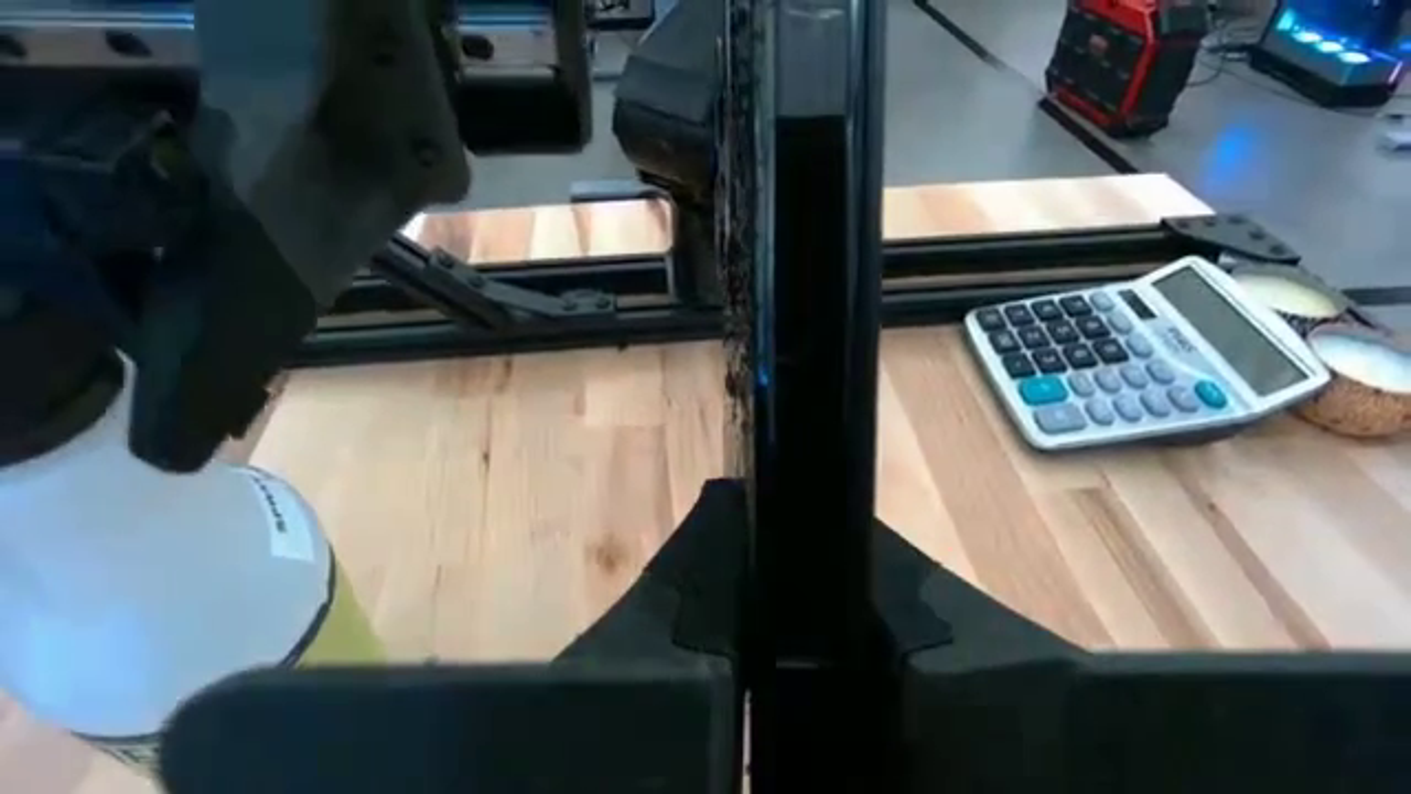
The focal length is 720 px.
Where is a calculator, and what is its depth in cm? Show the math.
Location: (1149, 360)
Opposite edges: (999, 396), (1286, 325)
Size in the image = √((1286 - 999)² + (396 - 325)²) = 296 px
Real size ≈ 14.8 cm
Distance = focal length · real size / size in the image = 720 · 14.8 / 296 = 36.0 cm
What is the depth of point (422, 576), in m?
0.315
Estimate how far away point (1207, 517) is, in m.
0.332
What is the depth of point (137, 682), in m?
0.148
